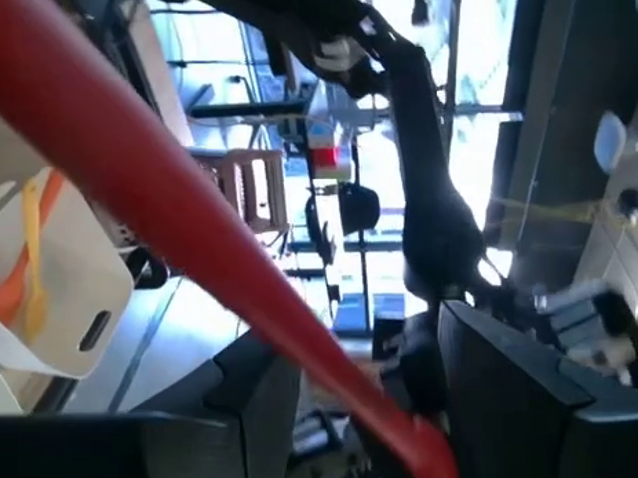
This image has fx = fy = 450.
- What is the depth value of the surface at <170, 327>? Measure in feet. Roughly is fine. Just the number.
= 9
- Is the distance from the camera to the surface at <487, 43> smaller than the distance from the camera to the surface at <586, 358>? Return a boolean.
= false
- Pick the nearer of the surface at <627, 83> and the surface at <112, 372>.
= surface at <112, 372>
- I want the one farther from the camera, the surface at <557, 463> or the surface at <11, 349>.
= surface at <11, 349>
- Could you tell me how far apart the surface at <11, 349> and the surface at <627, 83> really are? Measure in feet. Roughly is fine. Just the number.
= 13
